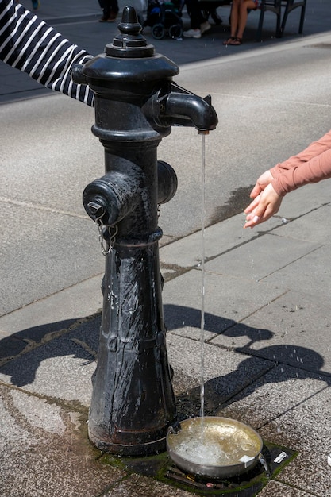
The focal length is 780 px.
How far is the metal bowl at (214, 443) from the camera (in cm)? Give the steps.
Edges: (166, 446), (263, 446)
Physical size ≈ 36.3 cm
Apparent size = 263 - 166 = 97 px
Depth = focal length × physical size / apparent size = 780 × 36.3 / 97 = 291.9 cm
